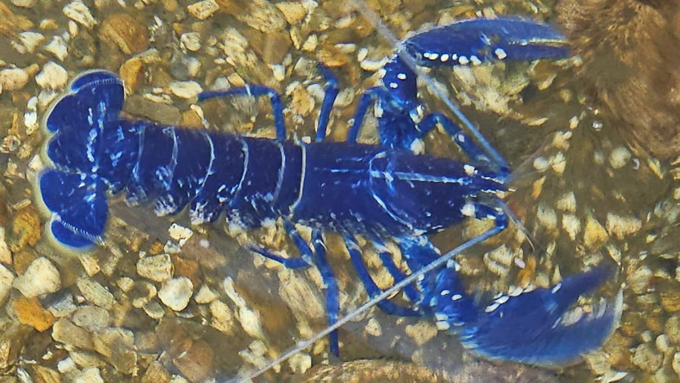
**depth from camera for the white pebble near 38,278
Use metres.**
around 0.586m

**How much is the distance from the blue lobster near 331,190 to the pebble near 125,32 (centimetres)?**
around 16.0cm

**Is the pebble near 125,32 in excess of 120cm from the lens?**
no

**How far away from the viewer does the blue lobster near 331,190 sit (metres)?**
around 0.597m

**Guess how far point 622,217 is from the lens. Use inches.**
around 23.8in

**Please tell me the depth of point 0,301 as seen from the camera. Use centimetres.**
around 58.5cm

